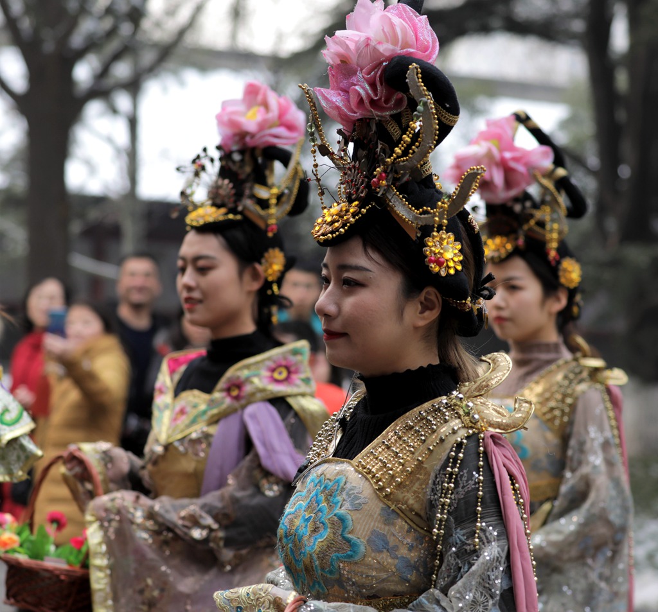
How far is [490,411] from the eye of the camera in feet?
6.77

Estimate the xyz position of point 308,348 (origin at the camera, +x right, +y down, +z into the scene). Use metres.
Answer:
(-0.08, 0.16, 3.53)

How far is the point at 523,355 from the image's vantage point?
3.90m

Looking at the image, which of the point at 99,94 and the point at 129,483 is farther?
the point at 99,94

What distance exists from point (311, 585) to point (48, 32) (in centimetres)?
860

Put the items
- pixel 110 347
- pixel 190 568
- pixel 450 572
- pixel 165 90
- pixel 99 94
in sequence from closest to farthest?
1. pixel 450 572
2. pixel 190 568
3. pixel 110 347
4. pixel 99 94
5. pixel 165 90

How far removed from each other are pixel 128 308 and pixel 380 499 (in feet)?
14.3

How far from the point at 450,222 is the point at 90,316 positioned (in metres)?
3.58

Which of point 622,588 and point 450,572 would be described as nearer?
point 450,572

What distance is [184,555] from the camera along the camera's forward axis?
3.26 meters

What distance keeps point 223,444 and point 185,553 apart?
0.40m

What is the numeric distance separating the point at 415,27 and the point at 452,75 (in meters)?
13.6

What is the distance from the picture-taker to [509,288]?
3781 mm

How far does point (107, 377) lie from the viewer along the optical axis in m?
4.97

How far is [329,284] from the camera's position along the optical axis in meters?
2.15

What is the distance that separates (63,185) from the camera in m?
9.87

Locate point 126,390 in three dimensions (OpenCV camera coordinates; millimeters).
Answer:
(-1100, 460, 5098)

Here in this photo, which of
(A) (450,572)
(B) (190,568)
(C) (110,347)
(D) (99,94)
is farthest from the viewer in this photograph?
(D) (99,94)

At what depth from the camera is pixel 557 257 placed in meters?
3.85

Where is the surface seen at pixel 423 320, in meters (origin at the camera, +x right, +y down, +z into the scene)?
(0.21, 0.03, 2.14)

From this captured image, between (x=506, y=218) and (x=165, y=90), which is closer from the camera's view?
(x=506, y=218)

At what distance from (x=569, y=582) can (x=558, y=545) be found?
155mm

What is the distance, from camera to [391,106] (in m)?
2.08
